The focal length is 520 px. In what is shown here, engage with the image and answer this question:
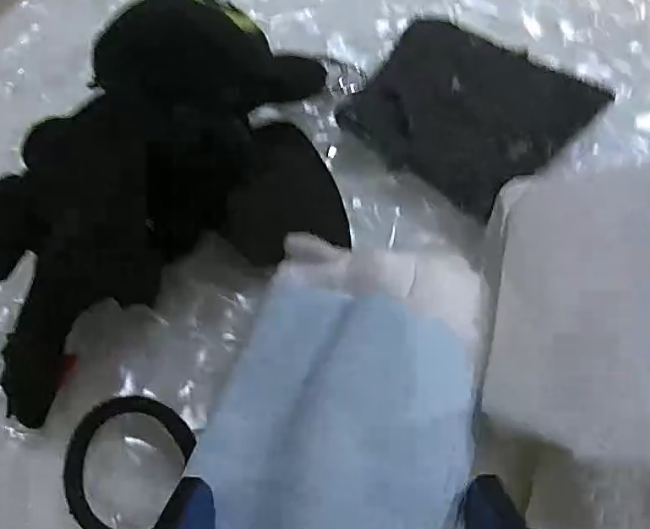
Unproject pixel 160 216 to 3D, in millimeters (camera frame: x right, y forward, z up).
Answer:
(-53, 161, 17)

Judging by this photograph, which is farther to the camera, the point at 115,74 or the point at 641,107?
the point at 641,107

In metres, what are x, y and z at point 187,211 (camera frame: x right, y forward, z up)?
(-0.044, 0.164, 0.018)

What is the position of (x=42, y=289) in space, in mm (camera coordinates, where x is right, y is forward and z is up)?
(-87, 144, -5)

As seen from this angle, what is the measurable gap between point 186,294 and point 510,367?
0.350 feet

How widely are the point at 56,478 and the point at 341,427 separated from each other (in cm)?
10.4

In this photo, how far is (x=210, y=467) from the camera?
122mm

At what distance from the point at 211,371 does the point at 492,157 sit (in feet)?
0.40

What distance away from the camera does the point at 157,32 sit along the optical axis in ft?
0.51

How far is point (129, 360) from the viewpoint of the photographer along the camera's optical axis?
162mm

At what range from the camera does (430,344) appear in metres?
0.13

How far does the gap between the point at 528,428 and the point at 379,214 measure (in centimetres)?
9.2

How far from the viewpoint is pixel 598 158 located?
189 millimetres

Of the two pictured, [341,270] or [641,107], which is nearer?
[341,270]

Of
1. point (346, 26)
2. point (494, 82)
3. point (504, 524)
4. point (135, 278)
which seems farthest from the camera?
point (346, 26)

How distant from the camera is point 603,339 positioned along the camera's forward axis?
0.12 metres

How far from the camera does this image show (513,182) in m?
0.16

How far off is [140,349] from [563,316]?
0.429 feet

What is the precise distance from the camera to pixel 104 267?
0.470 ft

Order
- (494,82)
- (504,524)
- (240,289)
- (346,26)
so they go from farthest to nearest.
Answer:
(346,26), (494,82), (240,289), (504,524)

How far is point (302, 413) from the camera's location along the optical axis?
120 millimetres

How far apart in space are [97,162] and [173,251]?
43mm

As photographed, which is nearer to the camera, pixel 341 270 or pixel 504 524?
pixel 504 524
